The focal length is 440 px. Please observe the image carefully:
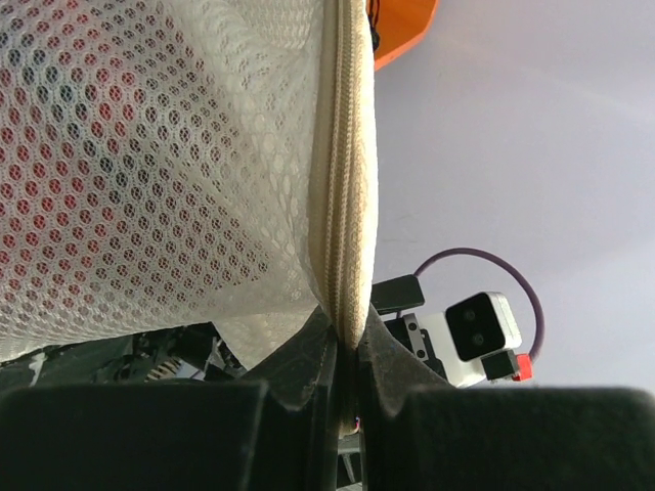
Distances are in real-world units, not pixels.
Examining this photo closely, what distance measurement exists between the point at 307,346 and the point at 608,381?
0.81 m

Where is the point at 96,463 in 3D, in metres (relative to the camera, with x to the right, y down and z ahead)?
(-0.016, 0.015, 0.031)

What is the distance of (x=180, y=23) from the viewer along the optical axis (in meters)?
0.17

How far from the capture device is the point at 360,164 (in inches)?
3.68

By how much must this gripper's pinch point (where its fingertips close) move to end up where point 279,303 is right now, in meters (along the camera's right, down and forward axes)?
(-0.026, 0.004, 0.032)

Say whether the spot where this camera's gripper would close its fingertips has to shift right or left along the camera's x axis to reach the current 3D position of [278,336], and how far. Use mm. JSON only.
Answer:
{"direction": "left", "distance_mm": 28}

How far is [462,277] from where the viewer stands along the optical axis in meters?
0.77

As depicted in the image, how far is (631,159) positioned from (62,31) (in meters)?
0.79

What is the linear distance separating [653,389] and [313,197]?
851 millimetres

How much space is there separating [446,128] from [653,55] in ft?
1.10

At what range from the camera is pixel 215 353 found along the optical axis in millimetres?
576

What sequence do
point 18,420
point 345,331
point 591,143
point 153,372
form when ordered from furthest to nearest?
point 591,143
point 153,372
point 345,331
point 18,420

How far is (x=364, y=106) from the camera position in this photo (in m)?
0.10

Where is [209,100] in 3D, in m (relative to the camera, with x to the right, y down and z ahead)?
(-0.044, -0.054, 0.168)

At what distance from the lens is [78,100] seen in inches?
6.40

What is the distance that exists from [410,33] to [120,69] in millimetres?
641

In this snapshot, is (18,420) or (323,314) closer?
(18,420)

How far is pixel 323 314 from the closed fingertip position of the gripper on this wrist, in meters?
0.03

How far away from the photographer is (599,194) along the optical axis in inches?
27.53

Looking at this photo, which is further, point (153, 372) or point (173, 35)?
point (153, 372)

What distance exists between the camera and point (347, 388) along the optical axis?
0.10m

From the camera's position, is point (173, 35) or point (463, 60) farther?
point (463, 60)

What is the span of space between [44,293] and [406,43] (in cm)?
64.1

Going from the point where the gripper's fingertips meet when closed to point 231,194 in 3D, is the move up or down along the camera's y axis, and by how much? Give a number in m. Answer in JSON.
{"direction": "up", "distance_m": 0.038}

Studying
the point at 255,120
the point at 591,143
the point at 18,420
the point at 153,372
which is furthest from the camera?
the point at 591,143

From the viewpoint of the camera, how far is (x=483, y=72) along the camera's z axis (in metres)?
0.73

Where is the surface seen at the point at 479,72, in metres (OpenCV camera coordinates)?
(0.257, -0.293, 0.732)
